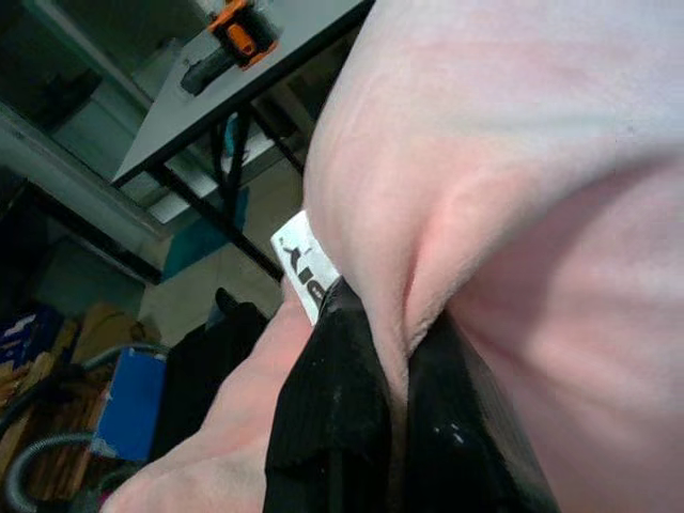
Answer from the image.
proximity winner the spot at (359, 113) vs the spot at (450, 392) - the spot at (450, 392)
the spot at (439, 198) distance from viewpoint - 2.7 in
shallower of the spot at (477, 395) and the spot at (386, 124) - the spot at (477, 395)
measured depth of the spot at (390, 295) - 2.7 in
